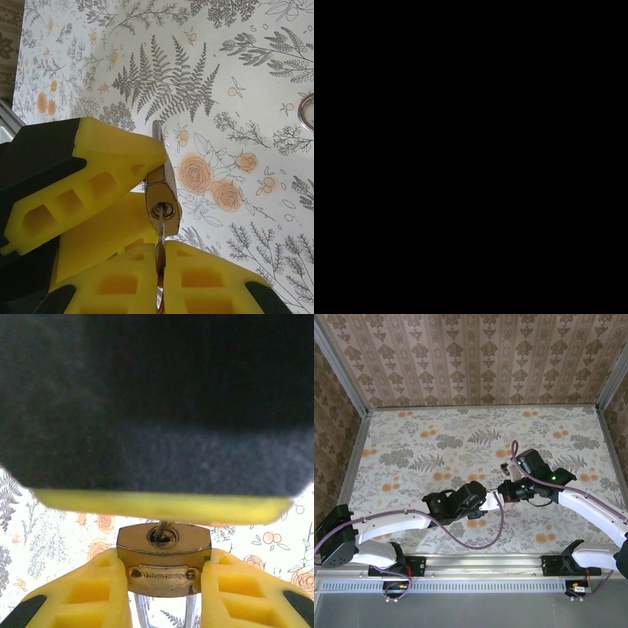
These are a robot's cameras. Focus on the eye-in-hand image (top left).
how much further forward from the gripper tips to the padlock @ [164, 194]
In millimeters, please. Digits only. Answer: 12
